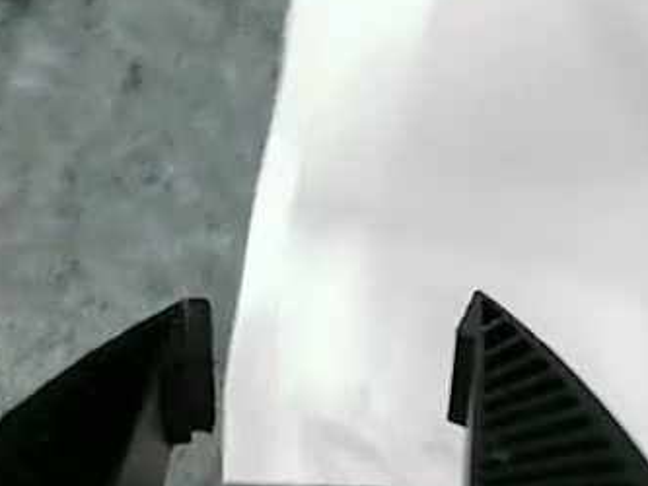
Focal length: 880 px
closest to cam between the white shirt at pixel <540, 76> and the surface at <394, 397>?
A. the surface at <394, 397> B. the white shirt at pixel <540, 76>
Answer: B
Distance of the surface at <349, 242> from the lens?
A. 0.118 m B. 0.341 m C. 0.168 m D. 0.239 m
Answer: C
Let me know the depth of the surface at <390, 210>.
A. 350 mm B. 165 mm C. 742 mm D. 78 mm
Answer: B
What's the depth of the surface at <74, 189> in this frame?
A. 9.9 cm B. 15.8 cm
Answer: B
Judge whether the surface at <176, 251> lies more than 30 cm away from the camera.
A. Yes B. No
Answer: B
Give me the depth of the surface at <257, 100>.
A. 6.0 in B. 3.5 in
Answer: A
